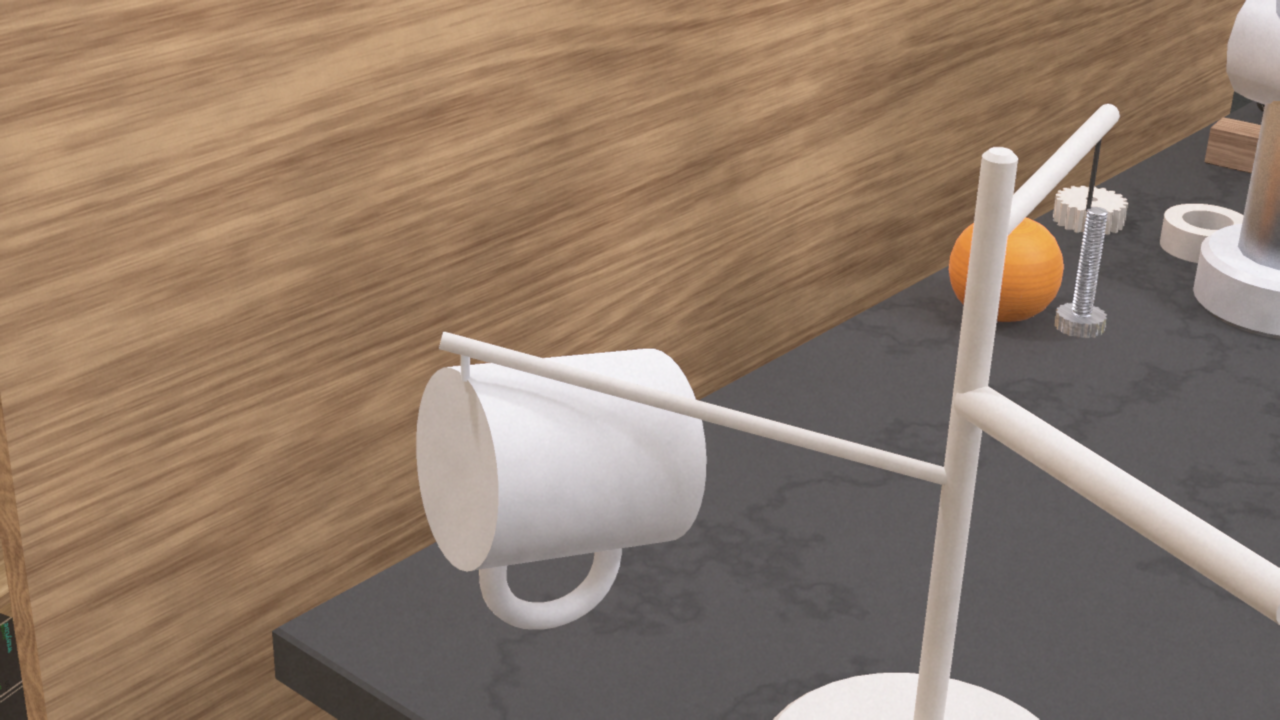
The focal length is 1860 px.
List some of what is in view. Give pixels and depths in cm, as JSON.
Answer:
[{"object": "gear", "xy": [1075, 207], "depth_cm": 120.1}, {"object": "bolt", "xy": [1082, 308], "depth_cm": 71.2}]

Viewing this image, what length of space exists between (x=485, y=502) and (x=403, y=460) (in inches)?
19.15

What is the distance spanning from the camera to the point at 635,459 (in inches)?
25.07

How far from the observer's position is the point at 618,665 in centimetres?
77.7

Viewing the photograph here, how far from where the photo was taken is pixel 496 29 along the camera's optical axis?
1.042 m

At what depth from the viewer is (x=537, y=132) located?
3.598 ft

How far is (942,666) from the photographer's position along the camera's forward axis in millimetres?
674

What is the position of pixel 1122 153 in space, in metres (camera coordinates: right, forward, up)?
(0.450, 1.735, 0.193)

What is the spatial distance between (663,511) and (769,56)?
0.659 metres

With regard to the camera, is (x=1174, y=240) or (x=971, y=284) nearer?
(x=971, y=284)

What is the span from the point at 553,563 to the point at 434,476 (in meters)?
0.193

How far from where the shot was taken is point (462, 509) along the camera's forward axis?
64.0 centimetres

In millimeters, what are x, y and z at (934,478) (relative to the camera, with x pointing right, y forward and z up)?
(101, 641, -41)

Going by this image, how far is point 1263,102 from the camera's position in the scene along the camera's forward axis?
41.89 inches

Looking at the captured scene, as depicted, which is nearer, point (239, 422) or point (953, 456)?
point (953, 456)

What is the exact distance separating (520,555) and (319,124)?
400 mm

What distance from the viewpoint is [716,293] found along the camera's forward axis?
1296mm
